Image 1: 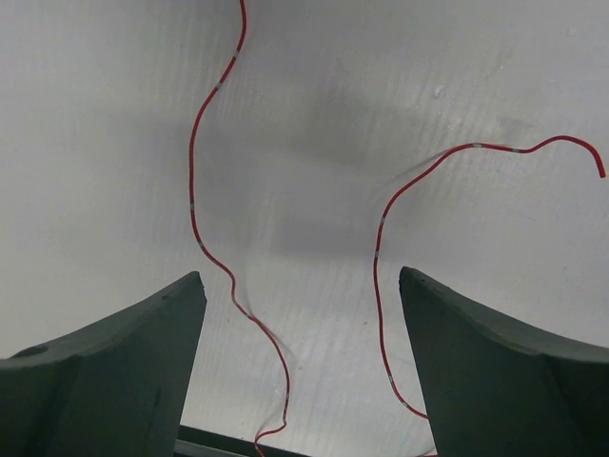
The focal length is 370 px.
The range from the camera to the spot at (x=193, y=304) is 13.2 centimetres.
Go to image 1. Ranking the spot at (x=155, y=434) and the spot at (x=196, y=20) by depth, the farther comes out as the spot at (x=196, y=20).
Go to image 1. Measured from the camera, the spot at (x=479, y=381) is 8.3 centimetres away.
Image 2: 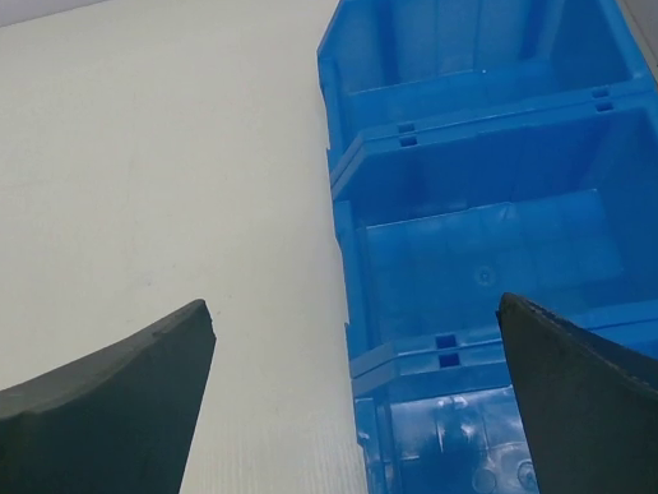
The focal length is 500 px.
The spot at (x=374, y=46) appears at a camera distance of 45.1 centimetres.
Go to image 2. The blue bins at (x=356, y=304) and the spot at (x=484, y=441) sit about 13.7 centimetres from each other.
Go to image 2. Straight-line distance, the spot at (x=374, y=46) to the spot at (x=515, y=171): 17.7 centimetres.
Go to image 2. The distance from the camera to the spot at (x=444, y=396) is 37.1 centimetres.
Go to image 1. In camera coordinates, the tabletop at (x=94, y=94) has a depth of 15.3 centimetres.
